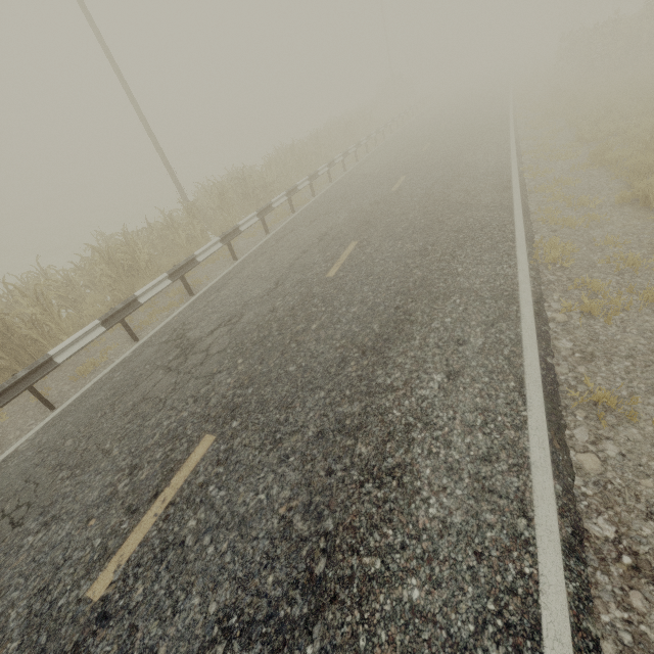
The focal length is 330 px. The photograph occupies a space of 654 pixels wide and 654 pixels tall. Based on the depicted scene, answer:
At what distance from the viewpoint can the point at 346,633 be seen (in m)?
2.39

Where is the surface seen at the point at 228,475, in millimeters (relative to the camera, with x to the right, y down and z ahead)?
(-1106, 1668, 3668)

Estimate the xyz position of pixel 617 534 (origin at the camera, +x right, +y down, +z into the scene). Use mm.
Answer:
(2327, 1664, 2617)

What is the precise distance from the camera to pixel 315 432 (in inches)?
152

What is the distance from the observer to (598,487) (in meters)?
2.92

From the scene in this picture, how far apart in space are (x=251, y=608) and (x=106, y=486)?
2.50 meters

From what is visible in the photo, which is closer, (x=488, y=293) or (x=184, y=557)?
(x=184, y=557)

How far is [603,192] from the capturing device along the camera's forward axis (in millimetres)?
7672

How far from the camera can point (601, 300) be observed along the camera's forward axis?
15.7 ft

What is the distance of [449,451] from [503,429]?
0.63m

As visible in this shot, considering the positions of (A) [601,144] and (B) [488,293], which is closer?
(B) [488,293]

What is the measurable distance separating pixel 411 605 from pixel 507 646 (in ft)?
2.07

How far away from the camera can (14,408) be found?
21.5ft

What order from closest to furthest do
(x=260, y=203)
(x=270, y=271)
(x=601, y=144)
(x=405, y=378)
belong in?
(x=405, y=378) → (x=270, y=271) → (x=601, y=144) → (x=260, y=203)

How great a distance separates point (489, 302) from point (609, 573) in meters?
3.51

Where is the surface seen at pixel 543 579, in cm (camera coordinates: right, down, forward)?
(159, 186, 241)

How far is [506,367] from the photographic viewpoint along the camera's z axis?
4.05 meters

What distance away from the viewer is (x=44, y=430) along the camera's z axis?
539cm

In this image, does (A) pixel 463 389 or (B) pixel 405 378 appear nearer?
(A) pixel 463 389

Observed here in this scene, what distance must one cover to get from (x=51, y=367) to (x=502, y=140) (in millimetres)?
16606

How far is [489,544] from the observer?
264 centimetres

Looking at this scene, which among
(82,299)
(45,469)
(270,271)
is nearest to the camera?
(45,469)
